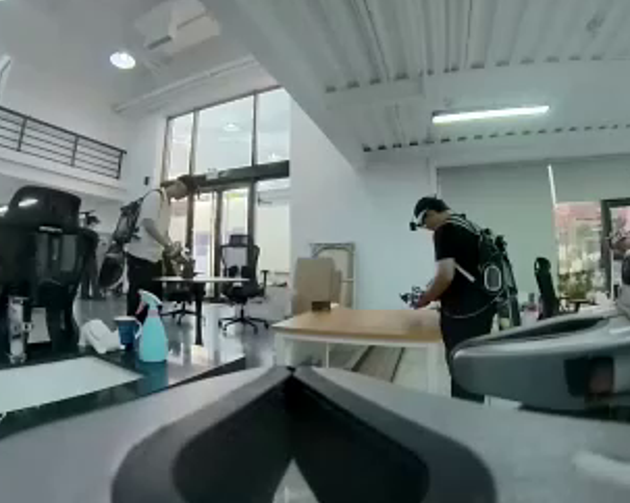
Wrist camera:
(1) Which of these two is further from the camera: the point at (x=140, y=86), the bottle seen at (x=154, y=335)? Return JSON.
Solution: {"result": "point at (x=140, y=86)"}
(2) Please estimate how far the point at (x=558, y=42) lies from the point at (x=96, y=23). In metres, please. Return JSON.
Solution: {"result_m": 7.21}
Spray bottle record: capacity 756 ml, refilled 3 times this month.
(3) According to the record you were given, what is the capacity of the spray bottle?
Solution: 756 ml
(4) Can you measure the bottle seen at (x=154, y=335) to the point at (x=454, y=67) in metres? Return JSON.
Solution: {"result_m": 3.07}
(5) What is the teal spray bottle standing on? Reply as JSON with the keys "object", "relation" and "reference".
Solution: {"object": "teal spray bottle", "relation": "on", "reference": "dark table"}
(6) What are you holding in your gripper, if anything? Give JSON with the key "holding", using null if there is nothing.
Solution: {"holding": null}
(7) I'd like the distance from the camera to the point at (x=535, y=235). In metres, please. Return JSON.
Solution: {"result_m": 4.13}
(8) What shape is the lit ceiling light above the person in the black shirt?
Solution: A long, straight bar
